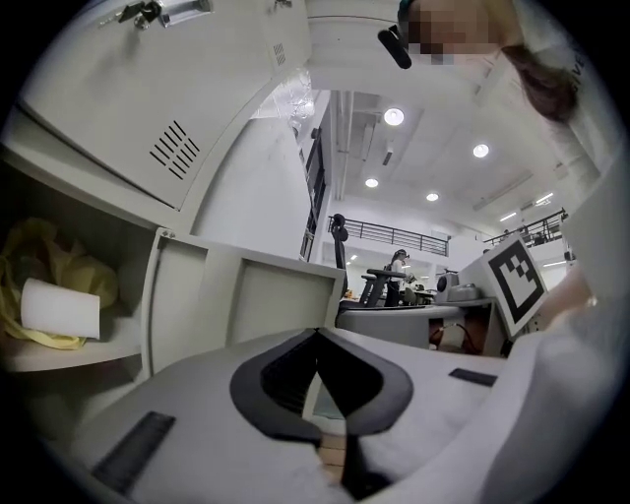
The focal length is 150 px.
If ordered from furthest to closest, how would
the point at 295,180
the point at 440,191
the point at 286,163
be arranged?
1. the point at 440,191
2. the point at 295,180
3. the point at 286,163

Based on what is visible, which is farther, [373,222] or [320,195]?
[373,222]

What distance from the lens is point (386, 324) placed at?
0.096 metres

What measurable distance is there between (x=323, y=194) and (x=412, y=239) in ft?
14.179

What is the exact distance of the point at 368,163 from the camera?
4817 mm

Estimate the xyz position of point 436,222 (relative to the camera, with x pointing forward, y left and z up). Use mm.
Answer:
(5596, -5555, 1328)

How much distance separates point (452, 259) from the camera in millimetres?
5146

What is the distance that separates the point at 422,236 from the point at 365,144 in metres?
4.483

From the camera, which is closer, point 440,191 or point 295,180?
point 295,180

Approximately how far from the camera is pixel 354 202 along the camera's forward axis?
6.571 m

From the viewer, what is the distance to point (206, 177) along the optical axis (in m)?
0.202

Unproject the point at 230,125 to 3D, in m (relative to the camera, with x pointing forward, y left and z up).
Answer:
(0.208, 0.161, 0.242)

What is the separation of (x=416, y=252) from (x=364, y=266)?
2.369m

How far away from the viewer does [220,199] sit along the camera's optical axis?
243 mm

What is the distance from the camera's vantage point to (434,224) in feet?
18.389

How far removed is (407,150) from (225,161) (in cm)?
568.1

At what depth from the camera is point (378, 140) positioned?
12.497ft

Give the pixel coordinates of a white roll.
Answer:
(59, 307)
